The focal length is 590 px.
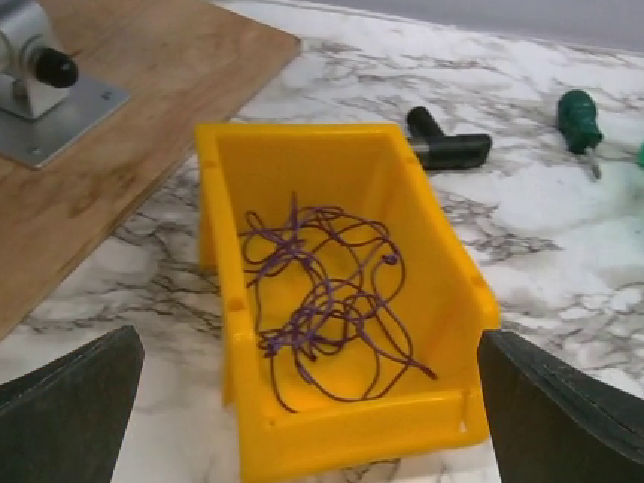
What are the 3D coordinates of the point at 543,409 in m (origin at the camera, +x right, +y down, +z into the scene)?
(0.044, 0.033, 0.112)

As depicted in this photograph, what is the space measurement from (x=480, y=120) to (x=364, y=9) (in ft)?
0.682

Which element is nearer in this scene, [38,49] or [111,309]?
[111,309]

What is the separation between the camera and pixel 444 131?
1.630 ft

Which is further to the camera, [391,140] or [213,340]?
[391,140]

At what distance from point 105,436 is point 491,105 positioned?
49.4 cm

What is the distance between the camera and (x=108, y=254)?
0.343 m

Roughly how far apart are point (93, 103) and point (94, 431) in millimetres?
338

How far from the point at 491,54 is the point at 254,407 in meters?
0.512

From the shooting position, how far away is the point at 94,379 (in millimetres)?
123

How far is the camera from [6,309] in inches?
11.53

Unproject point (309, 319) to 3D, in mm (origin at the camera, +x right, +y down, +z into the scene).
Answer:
(-7, 43, 319)

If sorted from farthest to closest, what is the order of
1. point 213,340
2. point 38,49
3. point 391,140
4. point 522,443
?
point 38,49 → point 391,140 → point 213,340 → point 522,443

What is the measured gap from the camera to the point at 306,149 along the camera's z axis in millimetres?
333

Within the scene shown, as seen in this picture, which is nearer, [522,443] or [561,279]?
[522,443]

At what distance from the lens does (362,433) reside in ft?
0.824

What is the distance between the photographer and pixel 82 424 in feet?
0.384

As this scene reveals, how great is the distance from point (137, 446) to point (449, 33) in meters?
0.535

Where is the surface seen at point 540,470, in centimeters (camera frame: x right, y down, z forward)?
(4.4, 4.6, 11.3)

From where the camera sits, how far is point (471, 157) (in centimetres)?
45.4

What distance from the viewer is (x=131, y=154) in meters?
0.389

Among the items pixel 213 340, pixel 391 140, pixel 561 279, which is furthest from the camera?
pixel 561 279

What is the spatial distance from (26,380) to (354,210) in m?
0.285
